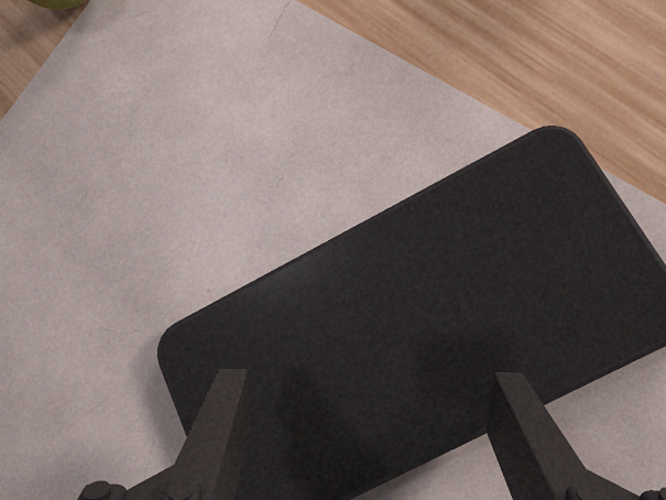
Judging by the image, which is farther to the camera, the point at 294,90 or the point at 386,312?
the point at 294,90

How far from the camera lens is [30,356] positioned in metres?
0.202

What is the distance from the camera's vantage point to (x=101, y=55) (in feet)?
0.727

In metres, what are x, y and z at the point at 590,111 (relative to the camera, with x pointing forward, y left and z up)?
(0.177, -0.081, 0.044)

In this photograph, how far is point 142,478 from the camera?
0.185 metres

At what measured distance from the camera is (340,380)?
6.65 inches

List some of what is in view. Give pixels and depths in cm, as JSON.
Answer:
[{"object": "phone", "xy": [427, 324], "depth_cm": 16.7}]

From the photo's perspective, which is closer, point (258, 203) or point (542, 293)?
point (542, 293)

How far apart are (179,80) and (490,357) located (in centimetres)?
14.8

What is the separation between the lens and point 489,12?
0.191 meters

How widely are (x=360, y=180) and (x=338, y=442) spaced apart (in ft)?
0.274

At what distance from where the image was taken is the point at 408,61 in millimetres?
194

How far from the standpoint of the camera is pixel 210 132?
205 mm

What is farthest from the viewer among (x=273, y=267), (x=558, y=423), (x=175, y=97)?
(x=175, y=97)

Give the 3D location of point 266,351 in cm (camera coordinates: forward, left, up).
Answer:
(17.6, 2.1, -3.2)

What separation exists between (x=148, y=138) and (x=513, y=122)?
13.0cm

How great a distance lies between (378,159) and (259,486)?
0.359 feet

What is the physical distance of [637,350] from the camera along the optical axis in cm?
15.3
